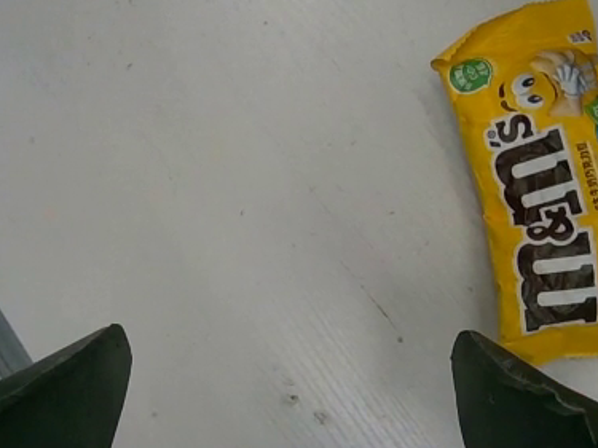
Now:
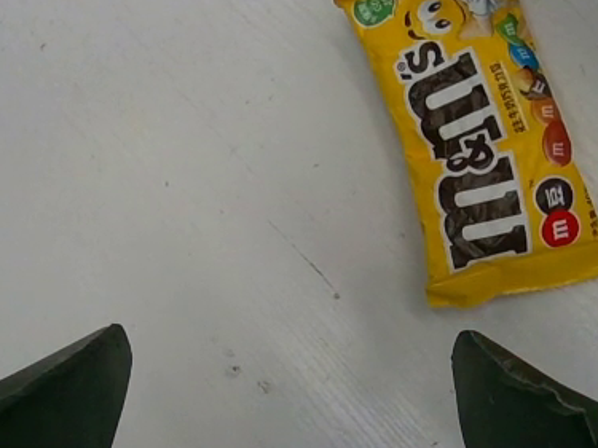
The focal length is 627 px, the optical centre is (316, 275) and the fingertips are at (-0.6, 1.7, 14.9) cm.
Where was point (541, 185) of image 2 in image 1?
out of view
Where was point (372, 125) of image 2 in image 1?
[451, 182]
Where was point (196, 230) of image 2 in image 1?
[267, 260]
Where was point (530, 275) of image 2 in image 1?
[593, 341]
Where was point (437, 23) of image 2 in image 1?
[530, 97]
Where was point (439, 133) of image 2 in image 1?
[521, 200]
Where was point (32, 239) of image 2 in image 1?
[99, 249]
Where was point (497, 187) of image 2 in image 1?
[574, 259]
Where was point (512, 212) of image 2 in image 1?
[586, 284]
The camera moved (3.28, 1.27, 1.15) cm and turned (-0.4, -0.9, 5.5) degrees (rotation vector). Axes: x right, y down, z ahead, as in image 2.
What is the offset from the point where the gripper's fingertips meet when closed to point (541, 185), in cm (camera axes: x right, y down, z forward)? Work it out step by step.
Match in image 1: out of view, so can't triangulate
Depth by eye ≈ 20.0 cm
Right of the camera = (x - centre x) · depth / focal length = (541 - 316) · 20.0 / 627 = 7.2 cm
Down from the camera = (y - centre y) · depth / focal length = (185 - 275) · 20.0 / 627 = -2.9 cm
Offset = (right, down, depth) - fingertips = (7.2, -2.9, 20.0) - (-0.6, 1.7, 14.9) = (7.8, -4.6, 5.1) cm
Between the fingers? no
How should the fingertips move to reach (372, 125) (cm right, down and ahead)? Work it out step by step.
Match in image 1: (451, 182)
Lens distortion: small
With the camera's turn undone = (451, 182) rotated by (0.4, 0.9, -5.5) degrees = (452, 164)
Parallax in x = 452 - 372 = 80 px
Pixels from centre = 452 - 316 = 136 px
Depth = (focal length · move right - pixels from centre · move ahead) / parallax = (627 · 3.28 - 136 · 1.15) / 80 = (2056.56 - 156.4) / 80 = 1900.16 / 80 = 23.8 cm
Right of the camera = (x - centre x) · depth / focal length = (372 - 316) · 23.8 / 627 = 2.1 cm
Down from the camera = (y - centre y) · depth / focal length = (125 - 275) · 23.8 / 627 = -5.7 cm
Offset = (right, down, depth) - fingertips = (2.1, -5.7, 23.8) - (-0.6, 1.7, 14.9) = (2.7, -7.4, 8.9) cm
Between the fingers? no
